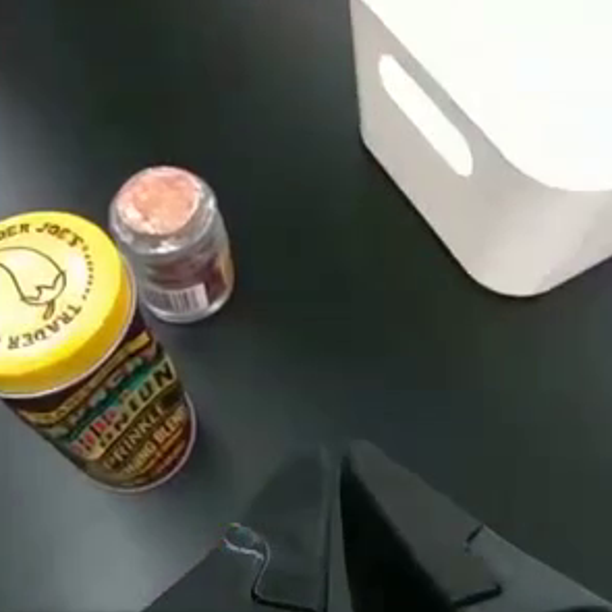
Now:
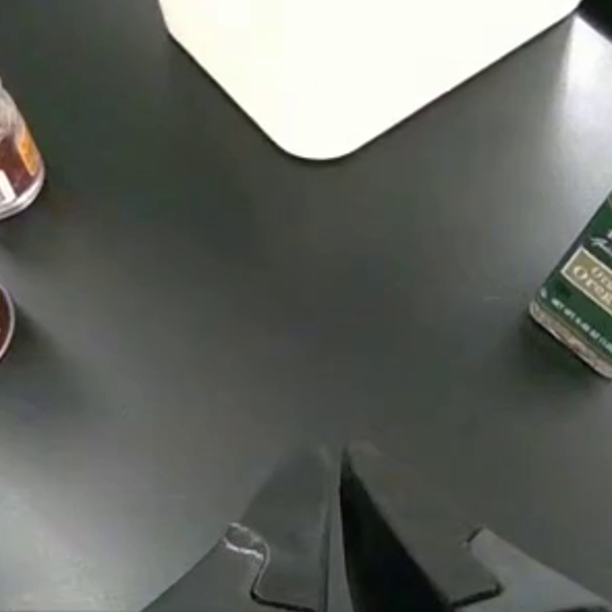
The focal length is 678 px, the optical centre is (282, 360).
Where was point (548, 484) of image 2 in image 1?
out of view
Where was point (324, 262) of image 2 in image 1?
[510, 406]
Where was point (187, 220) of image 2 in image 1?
[372, 344]
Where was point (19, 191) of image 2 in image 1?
[212, 299]
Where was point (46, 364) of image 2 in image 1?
[218, 471]
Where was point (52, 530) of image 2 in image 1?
out of view
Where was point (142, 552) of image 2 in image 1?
out of view
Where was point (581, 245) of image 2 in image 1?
out of view
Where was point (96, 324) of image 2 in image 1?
[275, 444]
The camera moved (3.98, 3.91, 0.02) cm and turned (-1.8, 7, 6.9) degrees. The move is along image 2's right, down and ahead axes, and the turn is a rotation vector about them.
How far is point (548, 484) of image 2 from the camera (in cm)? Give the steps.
Match in image 1: out of view, so can't triangulate
Depth by eye ≈ 23.4 cm
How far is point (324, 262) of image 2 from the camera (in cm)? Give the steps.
Match in image 1: (510, 406)
Lens distortion: small
Corrected for the turn = (510, 406) rotated by (1.8, -7, -6.9) degrees = (423, 362)
Parallax in y = 362 - 262 = 100 px
Pixels from centre = 362 - 360 = 2 px
Depth = (focal length × move down - pixels from centre × move ahead) / parallax = (678 × 3.91 - 2 × 0.02) / 100 = (2650.98 - 0.04) / 100 = 2650.94 / 100 = 26.5 cm
